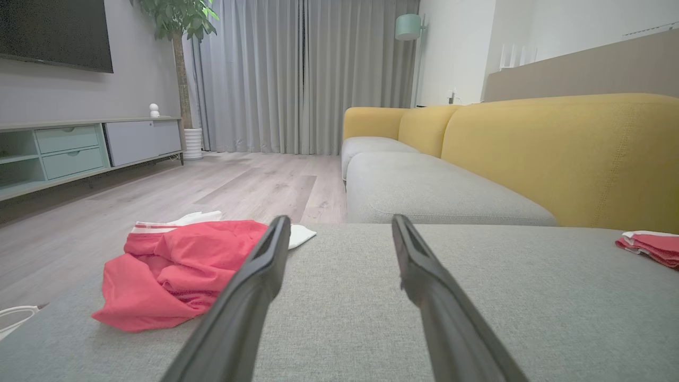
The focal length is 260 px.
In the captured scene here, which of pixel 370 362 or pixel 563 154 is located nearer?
pixel 370 362

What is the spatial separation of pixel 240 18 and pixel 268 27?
1.240 ft

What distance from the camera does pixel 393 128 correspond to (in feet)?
9.366

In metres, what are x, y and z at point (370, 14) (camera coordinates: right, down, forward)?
(0.400, -2.478, 3.336)

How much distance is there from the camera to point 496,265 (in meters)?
0.356

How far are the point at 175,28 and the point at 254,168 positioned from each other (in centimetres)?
177.6

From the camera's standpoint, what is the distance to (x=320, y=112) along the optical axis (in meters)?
3.708

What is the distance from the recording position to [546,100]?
923 millimetres

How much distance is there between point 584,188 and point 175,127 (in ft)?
10.282

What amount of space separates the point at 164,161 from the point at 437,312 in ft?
11.968

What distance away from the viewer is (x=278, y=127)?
148.28 inches

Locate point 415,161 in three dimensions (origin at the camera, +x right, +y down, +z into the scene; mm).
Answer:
(380, -207, 1300)

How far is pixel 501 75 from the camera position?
1617 millimetres

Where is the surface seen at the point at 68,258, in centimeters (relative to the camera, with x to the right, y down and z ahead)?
(-113.3, 23.1, 102.2)

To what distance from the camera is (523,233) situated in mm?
483

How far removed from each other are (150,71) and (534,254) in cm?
360.0

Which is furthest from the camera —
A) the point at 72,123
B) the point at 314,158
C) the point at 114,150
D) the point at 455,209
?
the point at 314,158

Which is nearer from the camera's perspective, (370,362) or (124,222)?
(370,362)

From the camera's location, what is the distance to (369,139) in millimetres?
2491

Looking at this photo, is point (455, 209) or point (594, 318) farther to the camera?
point (455, 209)

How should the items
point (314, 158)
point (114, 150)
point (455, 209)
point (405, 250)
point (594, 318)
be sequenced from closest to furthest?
point (405, 250)
point (594, 318)
point (455, 209)
point (114, 150)
point (314, 158)

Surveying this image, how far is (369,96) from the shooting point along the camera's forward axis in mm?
3652

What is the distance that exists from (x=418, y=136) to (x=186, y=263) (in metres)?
2.134
